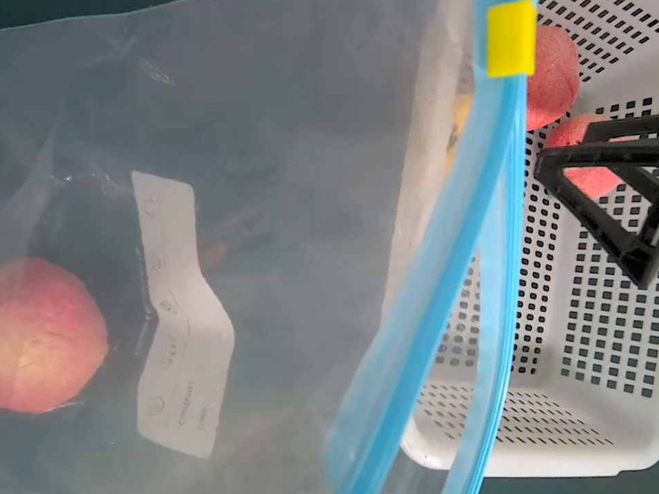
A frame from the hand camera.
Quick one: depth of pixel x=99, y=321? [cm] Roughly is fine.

Maybe 29 cm.

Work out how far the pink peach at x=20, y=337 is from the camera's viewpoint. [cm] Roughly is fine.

About 27 cm.

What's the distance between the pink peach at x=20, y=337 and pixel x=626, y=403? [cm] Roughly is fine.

My estimate is 44 cm.

